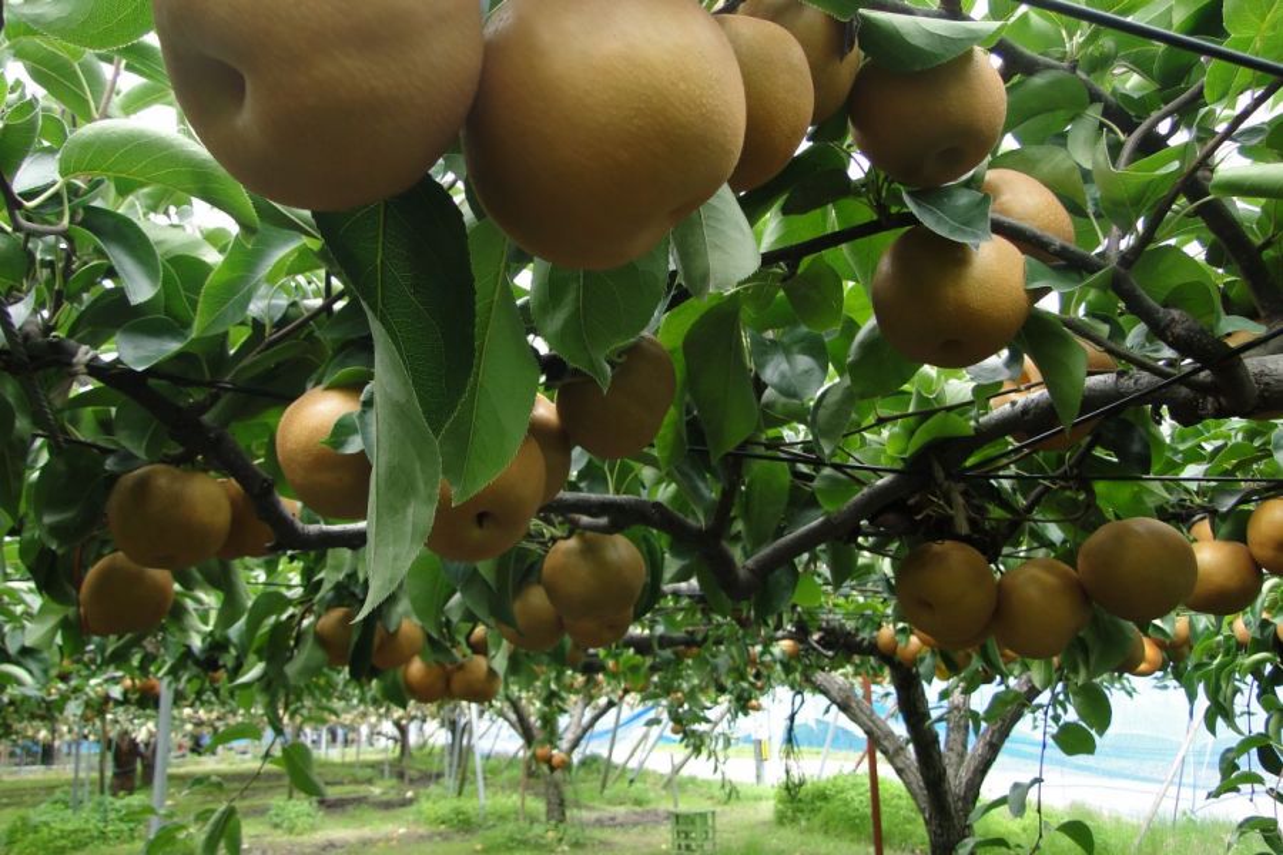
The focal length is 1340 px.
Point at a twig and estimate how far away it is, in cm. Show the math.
Location: (1115, 348)
Edge pixels: (1061, 319), (1169, 376)
Span in the image = √((1169 - 1061)² + (376 - 319)²) = 122 px
True span ≈ 8.7 cm
Distance = focal length · true span / span in the image = 1340 · 8.7 / 122 = 95.6 cm
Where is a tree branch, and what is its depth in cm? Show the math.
Location: (204, 445)
Edge pixels: (44, 339), (355, 547)
Span in the image = √((355 - 44)² + (547 - 339)²) = 374 px
True span ≈ 31.6 cm
Distance = focal length · true span / span in the image = 1340 · 31.6 / 374 = 113.2 cm
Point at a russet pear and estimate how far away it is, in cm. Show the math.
Location: (769, 96)
Edge pixels: (766, 20), (771, 177)
Span in the image = √((771 - 766)² + (177 - 20)²) = 157 px
True span ≈ 7.4 cm
Distance = focal length · true span / span in the image = 1340 · 7.4 / 157 = 63.2 cm
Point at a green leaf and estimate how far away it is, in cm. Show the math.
Location: (397, 476)
Edge pixels: (382, 325), (385, 599)
Span in the image = √((385 - 382)² + (599 - 325)²) = 274 px
True span ≈ 11.7 cm
Distance = focal length · true span / span in the image = 1340 · 11.7 / 274 = 57.2 cm
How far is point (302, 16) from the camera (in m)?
0.498
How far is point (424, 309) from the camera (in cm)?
57.4
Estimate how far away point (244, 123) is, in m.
0.513
